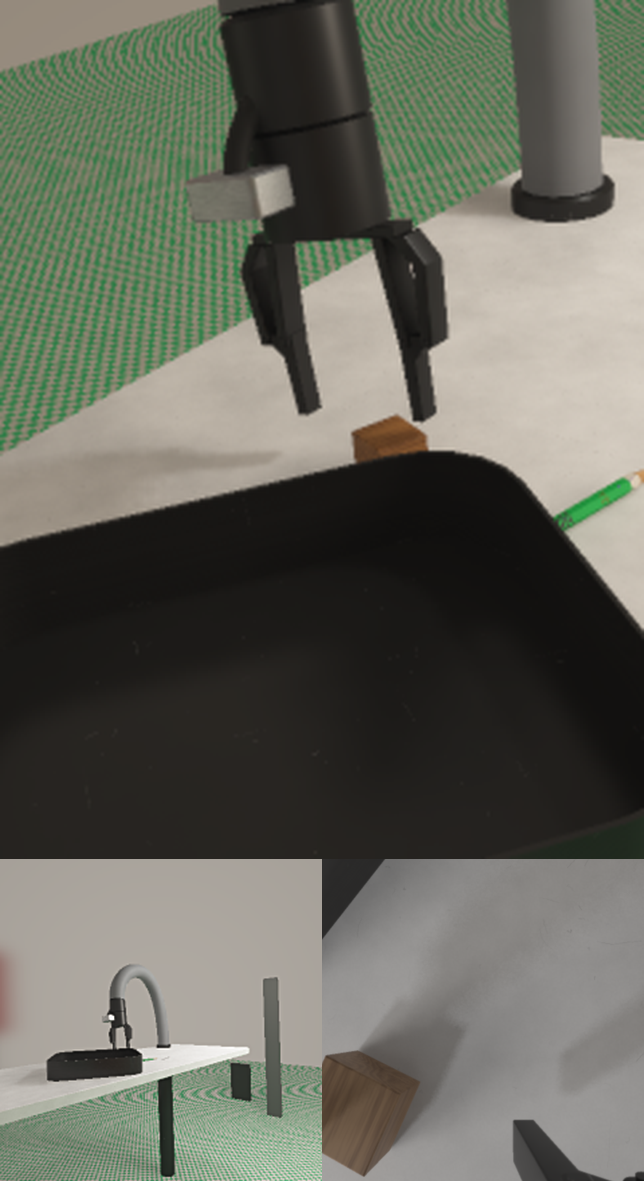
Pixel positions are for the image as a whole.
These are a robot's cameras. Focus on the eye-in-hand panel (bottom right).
end effector centering move for the cube:
left: 1.6 centimeters; up: 0.9 centimeters
the cube forward separation from the jaw tips along the tool axis:
0.7 centimeters
